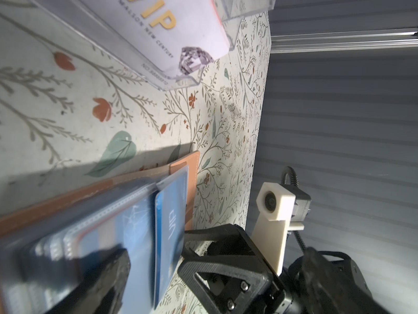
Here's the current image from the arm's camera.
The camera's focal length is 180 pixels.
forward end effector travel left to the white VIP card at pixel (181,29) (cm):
4.7
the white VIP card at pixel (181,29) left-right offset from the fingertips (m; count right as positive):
-0.016
